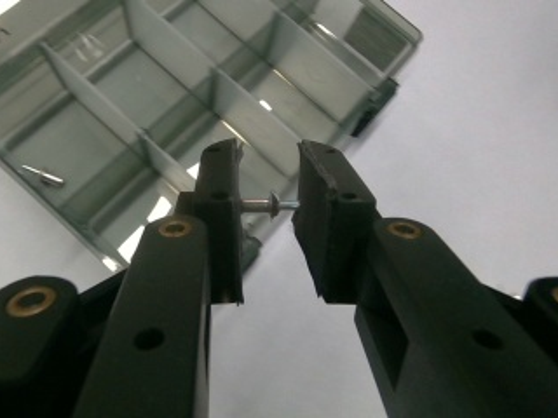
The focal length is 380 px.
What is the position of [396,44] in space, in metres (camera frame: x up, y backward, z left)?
(0.094, -0.221, -0.067)

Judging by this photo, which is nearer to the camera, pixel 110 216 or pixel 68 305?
pixel 68 305

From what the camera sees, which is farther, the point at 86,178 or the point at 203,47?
the point at 203,47

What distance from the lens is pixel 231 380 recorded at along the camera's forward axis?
18.5 cm

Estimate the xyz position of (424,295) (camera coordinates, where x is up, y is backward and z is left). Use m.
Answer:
(-0.014, -0.065, -0.024)

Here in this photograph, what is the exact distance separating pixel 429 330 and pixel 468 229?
7.76 inches

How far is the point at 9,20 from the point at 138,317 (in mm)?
221

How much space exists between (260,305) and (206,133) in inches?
3.91

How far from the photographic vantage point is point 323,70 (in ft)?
0.673

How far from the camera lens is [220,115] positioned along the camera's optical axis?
0.694 ft

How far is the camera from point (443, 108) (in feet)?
0.826

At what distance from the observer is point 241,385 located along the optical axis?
18.5 centimetres

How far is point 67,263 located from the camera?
0.586ft

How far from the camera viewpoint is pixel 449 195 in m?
0.237

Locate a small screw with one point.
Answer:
[267,204]

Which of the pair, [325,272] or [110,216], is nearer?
[325,272]

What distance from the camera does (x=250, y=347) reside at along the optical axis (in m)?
0.191

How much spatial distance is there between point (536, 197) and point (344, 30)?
0.523 ft
